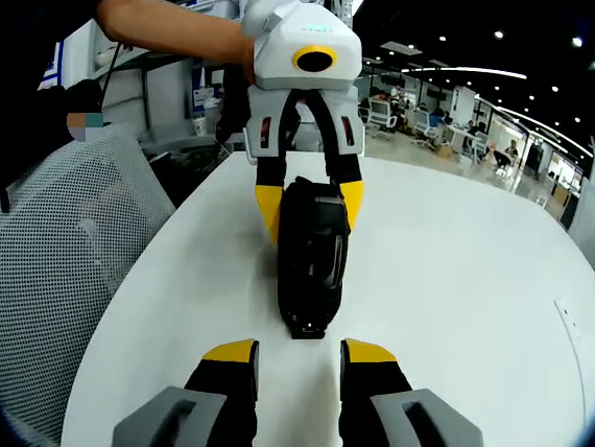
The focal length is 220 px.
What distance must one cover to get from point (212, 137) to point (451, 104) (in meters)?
5.462

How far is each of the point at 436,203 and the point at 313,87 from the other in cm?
30.3

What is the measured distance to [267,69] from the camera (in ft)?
0.409

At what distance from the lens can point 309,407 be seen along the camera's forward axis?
101 mm

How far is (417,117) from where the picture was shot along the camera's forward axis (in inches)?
144.69

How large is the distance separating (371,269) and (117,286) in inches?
11.00

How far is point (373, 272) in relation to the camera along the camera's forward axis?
0.199 meters

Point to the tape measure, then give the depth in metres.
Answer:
[310, 253], 0.129 metres

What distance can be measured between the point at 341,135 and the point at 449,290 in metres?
0.182

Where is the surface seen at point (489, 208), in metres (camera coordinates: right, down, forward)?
(0.419, -0.038, 0.349)

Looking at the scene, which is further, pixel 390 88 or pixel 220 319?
pixel 390 88

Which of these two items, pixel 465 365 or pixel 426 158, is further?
pixel 426 158

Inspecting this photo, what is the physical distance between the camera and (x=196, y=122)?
0.953 metres

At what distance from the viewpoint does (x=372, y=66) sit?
12.892ft

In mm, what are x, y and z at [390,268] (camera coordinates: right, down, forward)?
(93, 45, 203)

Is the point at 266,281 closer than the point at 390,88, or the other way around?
the point at 266,281

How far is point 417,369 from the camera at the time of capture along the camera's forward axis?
117 millimetres

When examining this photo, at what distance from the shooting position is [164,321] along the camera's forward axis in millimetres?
142
